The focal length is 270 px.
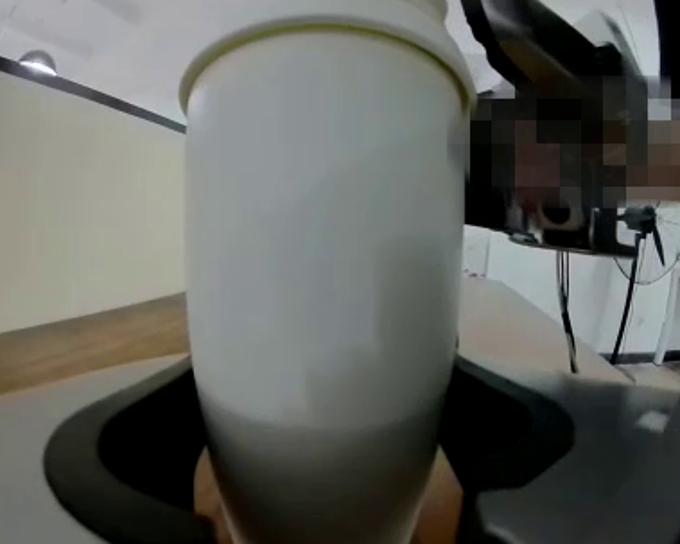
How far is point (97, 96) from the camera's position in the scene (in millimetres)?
209

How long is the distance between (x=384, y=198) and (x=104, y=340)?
0.309 metres

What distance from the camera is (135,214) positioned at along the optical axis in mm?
305

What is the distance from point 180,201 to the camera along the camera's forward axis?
37.8 cm

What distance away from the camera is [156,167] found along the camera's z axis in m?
0.321

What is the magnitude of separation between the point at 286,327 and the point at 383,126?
4.7 cm

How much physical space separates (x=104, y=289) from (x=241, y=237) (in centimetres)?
35.7

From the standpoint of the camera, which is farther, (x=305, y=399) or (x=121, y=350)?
(x=121, y=350)

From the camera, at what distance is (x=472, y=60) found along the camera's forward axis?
1.553m

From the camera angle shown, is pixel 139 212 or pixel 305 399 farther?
pixel 139 212

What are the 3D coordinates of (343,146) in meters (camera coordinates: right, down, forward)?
(0.001, -0.025, 0.051)

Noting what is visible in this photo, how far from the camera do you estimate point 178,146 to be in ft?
1.141

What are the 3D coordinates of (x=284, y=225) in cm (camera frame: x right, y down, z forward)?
(-1.1, -0.9, 5.3)

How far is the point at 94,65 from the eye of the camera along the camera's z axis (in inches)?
99.94

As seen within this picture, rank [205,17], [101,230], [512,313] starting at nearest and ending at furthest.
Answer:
1. [101,230]
2. [512,313]
3. [205,17]

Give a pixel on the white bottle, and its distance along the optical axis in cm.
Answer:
(323, 252), 5.4 cm

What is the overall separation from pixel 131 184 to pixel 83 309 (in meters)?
0.172

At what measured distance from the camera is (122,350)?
0.214 m
